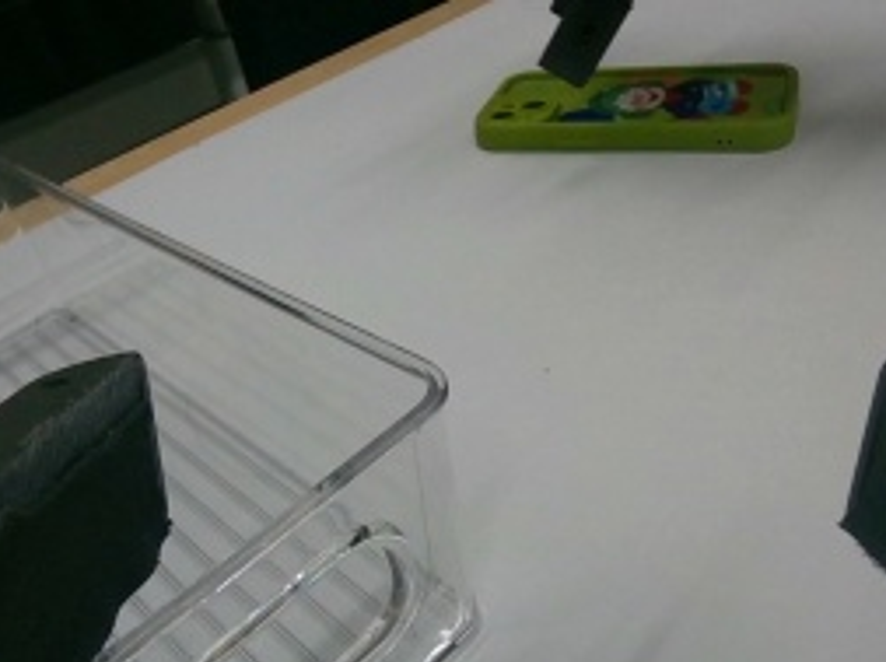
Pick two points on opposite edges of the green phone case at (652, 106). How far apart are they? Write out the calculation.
Actual span ≈ 15.0 cm
Edge pixels: (485, 106), (796, 106)
Apparent span = 796 − 485 = 311 px
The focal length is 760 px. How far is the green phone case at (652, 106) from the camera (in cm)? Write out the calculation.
Depth = focal length × actual span ÷ apparent span = 760 × 15.0 ÷ 311 = 36.7 cm
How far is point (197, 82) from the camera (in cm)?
179.6
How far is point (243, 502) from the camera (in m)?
0.22
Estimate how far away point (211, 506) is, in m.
0.23
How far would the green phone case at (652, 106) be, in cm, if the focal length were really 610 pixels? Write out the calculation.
Depth = focal length × actual span ÷ apparent span = 610 × 15.0 ÷ 311 = 29.4 cm
